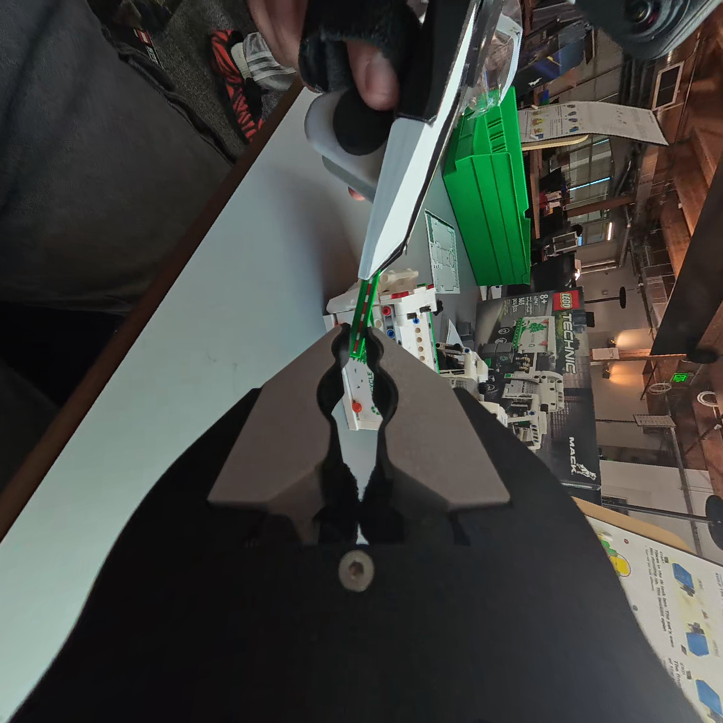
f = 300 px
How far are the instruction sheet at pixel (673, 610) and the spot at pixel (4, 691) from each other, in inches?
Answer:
That's roughly 27 inches.
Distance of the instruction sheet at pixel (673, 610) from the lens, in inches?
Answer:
I'd estimate 17 inches.
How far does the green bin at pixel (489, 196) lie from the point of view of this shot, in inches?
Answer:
Estimated at 20 inches.
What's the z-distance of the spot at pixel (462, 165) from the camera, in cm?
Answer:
Roughly 47 centimeters.
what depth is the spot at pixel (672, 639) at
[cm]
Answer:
Its depth is about 41 centimeters.
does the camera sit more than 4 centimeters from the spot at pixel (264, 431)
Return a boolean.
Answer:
True
